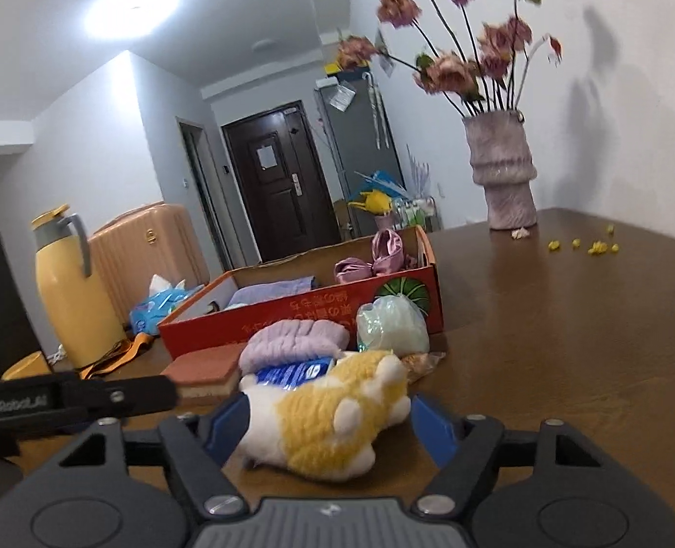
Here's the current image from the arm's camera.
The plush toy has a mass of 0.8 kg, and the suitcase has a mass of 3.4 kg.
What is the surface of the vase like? The vase has a rough, wrinkled-looking surface.
Estimate how far from the lens the purple towel at (295, 339) is. I need it in centimeters. Tell me briefly. Estimated at 33.5 cm.
I need the actual distance from the point at (561, 64) to the plush toy at (326, 425), not the on-screen one. I need it in centimeters. Tell me briefly. ~83.2 cm
what is distance of the plush toy at (326, 425) to the camera
I need it in centimeters. Tell me briefly. It's roughly 18.6 cm from the lens.
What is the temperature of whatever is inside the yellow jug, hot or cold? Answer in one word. Unknown
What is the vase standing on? The vase is standing on the brown table.
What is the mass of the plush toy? The plush toy has a mass of 0.8 kg.
